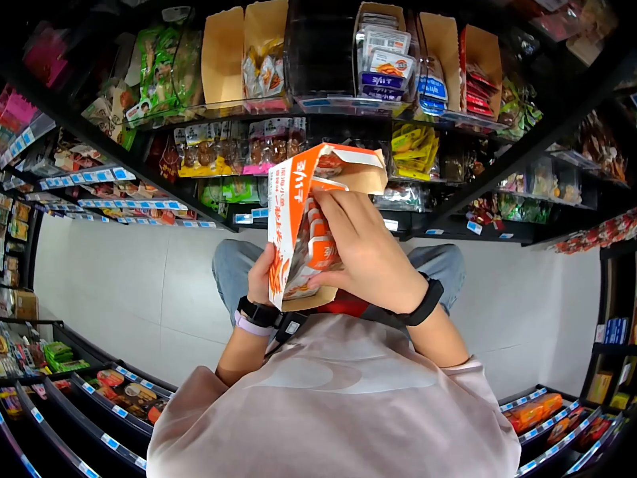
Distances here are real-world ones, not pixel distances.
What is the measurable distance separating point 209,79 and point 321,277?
1.335ft

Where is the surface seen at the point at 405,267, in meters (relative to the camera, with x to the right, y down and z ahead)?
(0.089, 0.030, 0.238)

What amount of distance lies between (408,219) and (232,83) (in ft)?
2.710

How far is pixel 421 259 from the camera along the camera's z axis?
65.3 cm

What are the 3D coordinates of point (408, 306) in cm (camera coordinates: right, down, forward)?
(9.3, 7.1, 23.4)

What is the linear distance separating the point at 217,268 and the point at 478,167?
787 mm

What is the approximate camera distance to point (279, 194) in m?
0.284

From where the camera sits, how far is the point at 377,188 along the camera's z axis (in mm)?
265

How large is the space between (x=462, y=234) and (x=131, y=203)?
54.94 inches

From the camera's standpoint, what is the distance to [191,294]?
131.0 centimetres

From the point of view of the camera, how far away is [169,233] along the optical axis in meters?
1.079

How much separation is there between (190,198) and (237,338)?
0.555 m

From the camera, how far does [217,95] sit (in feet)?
1.296

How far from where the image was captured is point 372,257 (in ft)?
0.741

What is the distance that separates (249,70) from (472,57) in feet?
1.511

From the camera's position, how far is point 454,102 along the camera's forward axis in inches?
13.58

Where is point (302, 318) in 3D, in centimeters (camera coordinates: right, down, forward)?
(-2.4, 12.0, 35.6)

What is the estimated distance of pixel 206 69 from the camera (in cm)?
33.7

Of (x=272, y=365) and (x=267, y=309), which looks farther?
(x=267, y=309)

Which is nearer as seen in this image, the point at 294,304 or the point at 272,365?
the point at 272,365
